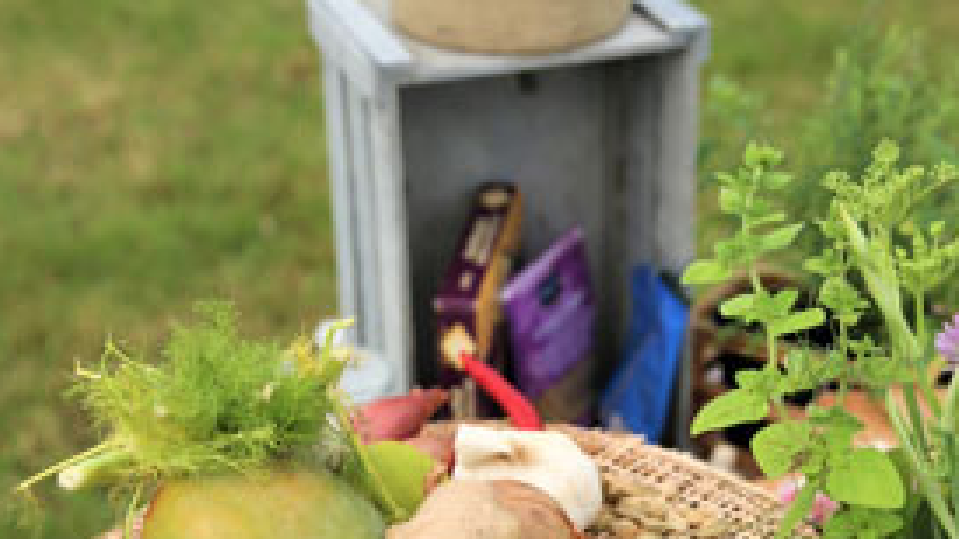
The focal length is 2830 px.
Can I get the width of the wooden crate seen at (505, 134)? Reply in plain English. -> The wooden crate seen at (505, 134): about 0.22 metres.
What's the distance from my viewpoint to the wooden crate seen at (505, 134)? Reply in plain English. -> 1.68 metres from the camera.
